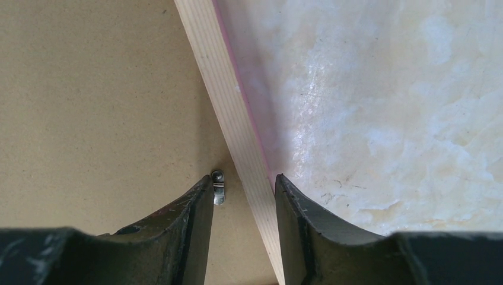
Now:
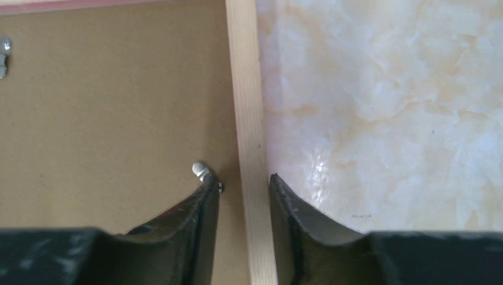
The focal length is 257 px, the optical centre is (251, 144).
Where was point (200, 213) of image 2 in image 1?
on the gripper
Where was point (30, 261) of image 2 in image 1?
on the gripper
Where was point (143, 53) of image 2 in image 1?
out of view
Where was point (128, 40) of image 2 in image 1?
out of view
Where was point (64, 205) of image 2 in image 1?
out of view
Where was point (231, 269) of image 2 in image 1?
[139, 51]
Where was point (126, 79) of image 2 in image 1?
out of view
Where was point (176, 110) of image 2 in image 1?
out of view
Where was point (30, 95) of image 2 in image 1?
out of view
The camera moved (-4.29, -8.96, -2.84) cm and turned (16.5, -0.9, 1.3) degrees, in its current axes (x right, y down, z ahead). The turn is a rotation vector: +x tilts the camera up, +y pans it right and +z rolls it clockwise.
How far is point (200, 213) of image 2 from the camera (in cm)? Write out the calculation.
In image 1: it moves with the camera, so can't triangulate
Depth ≈ 9.1 cm
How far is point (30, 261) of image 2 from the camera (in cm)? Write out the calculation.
In image 1: it moves with the camera, so can't triangulate
Depth ≈ 3.0 cm
